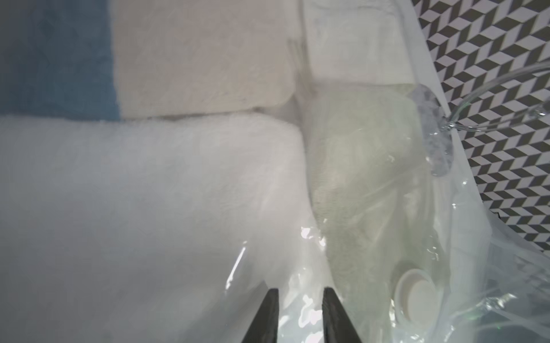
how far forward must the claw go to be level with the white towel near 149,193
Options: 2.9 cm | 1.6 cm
1.6 cm
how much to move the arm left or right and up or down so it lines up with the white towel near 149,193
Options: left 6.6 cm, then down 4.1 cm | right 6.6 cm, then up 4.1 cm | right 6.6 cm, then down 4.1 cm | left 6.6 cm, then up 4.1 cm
left 6.6 cm, then up 4.1 cm
